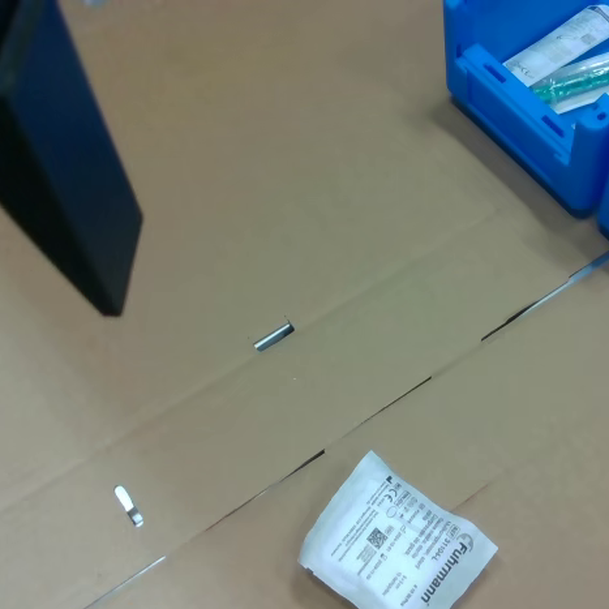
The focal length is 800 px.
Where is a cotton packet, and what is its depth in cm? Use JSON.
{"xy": [398, 540], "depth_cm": 41.3}
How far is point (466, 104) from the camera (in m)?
0.596
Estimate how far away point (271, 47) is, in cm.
64.5
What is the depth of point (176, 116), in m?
0.602
